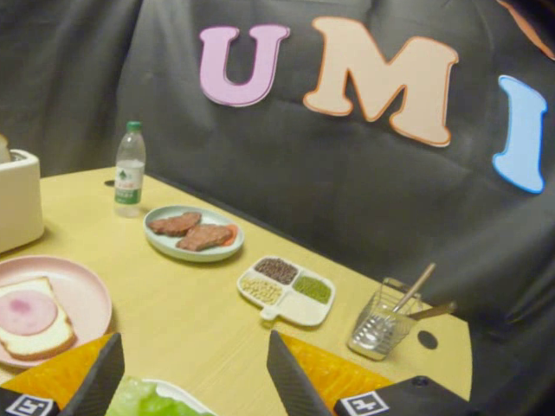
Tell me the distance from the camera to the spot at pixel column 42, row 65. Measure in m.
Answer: 0.569 m
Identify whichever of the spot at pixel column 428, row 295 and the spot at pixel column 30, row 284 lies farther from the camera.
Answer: the spot at pixel column 428, row 295
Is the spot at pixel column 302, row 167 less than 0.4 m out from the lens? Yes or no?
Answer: no
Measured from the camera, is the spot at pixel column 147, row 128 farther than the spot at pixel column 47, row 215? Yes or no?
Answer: yes
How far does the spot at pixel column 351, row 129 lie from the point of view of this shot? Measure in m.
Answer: 0.621 m
